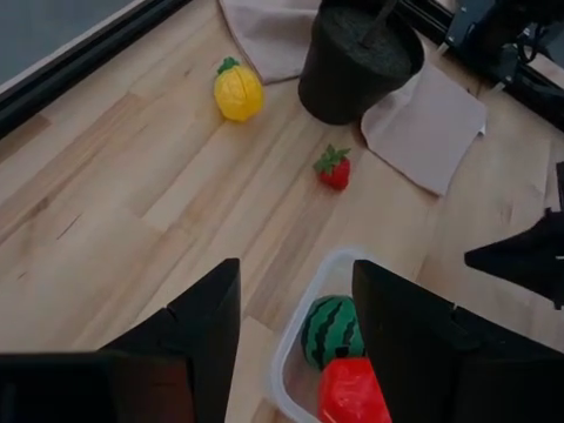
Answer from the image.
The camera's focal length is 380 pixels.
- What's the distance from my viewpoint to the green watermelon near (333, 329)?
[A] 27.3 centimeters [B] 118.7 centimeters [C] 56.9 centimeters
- A
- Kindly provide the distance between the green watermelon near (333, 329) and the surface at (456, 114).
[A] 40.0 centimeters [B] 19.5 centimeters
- A
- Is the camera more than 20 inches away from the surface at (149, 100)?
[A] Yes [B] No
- B
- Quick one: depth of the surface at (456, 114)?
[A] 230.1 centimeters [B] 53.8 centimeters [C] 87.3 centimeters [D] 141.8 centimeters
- B
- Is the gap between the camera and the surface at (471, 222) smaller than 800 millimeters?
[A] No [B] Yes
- B
